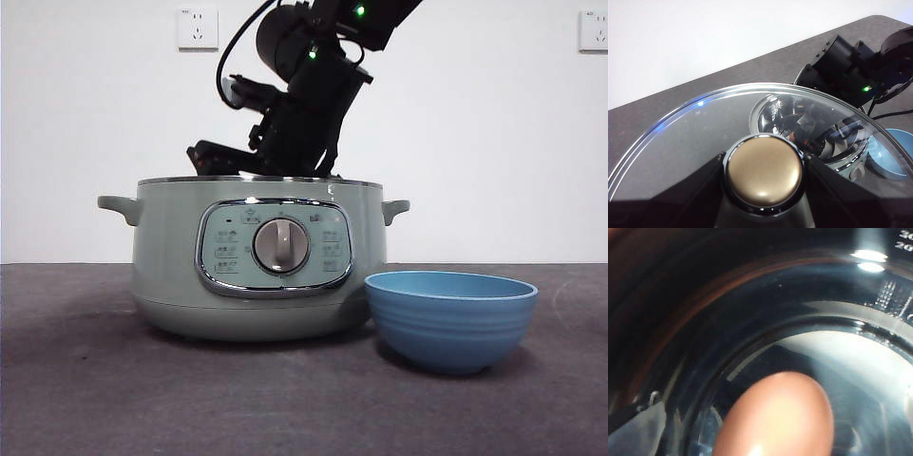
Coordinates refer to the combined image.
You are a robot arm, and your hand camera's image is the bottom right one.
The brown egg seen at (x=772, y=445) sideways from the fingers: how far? Left: 0.5 cm.
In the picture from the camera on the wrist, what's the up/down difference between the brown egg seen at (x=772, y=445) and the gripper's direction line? Down: 0.4 cm.
